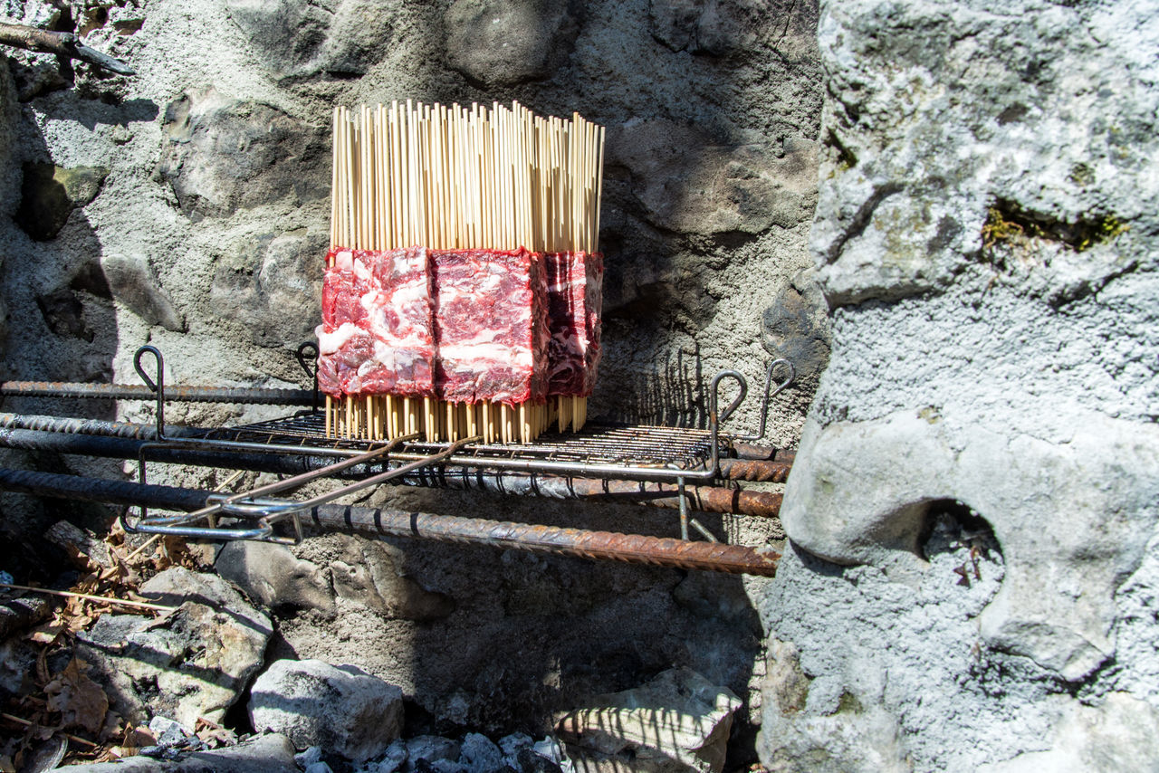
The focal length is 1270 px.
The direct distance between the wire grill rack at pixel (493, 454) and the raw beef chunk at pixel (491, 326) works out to 92mm.
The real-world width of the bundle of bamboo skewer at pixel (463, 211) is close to 193mm.
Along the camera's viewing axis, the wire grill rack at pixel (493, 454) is 911mm out.
